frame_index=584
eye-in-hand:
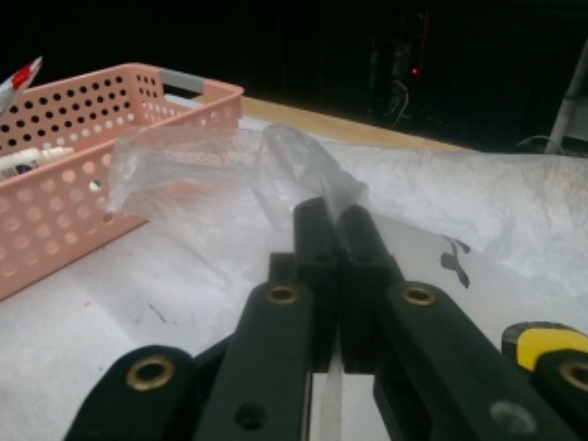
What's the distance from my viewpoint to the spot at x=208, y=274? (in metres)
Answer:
I'd say 0.292 meters.
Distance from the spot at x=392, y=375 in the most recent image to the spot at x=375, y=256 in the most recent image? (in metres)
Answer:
Somewhere around 0.022 meters.
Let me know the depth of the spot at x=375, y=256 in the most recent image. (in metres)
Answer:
0.080 meters from the camera.
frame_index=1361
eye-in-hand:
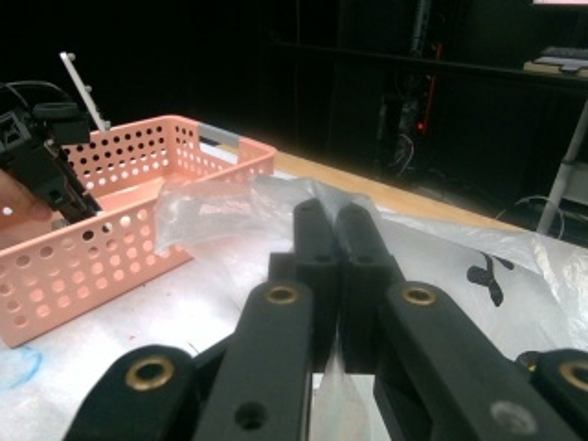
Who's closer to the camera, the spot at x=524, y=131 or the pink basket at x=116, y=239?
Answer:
Closer: the pink basket at x=116, y=239
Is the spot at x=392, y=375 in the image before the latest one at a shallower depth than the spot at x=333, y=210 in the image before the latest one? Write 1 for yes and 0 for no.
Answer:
1
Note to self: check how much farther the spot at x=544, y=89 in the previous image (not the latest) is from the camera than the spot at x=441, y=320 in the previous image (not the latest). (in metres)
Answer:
Looks like 1.379 meters.
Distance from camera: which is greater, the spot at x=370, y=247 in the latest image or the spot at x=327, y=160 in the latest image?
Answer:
The spot at x=327, y=160 in the latest image is farther.
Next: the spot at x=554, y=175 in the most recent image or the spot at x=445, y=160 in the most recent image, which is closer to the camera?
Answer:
The spot at x=554, y=175 in the most recent image is in front.
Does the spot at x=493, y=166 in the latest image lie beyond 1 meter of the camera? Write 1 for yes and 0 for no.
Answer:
1
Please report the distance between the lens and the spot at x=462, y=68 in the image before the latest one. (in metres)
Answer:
Roughly 1.732 meters.
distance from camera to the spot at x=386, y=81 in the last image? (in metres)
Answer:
Looks like 1.938 meters.
